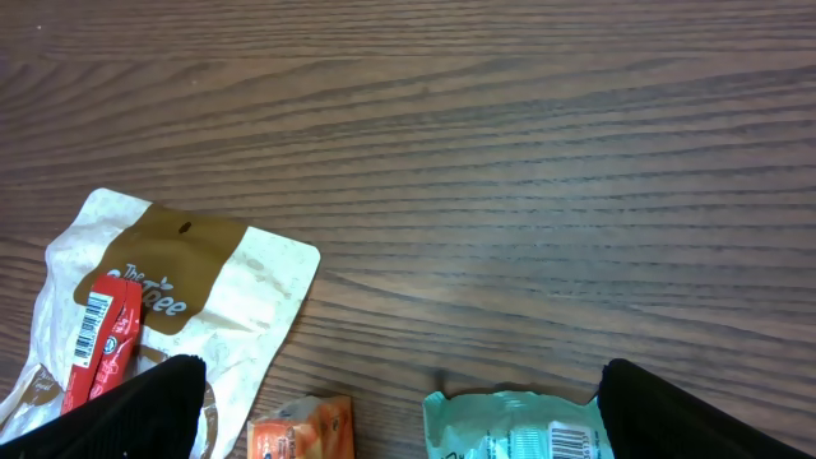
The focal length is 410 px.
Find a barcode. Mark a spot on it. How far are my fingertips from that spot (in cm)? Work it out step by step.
Where the fingertips would meet: at (403, 379), depth ≈ 9.5 cm
Barcode: at (100, 301), depth ≈ 19.4 cm
Forward = object depth − fingertip depth = 19.4 − 9.5 = 9.9 cm
Right of the fingertips ≈ -14.4 cm
Down from the fingertips ≈ 0.0 cm
Distance = √(forward² + right² + down²) = √(9.9² + (-14.4)² + 0.0²) = 17.5 cm
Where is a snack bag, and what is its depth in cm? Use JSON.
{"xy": [307, 431], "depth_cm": 15.0}
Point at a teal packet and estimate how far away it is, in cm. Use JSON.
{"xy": [502, 425], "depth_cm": 16.4}
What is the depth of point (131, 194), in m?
0.246
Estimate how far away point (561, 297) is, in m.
0.185
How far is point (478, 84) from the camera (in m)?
0.214
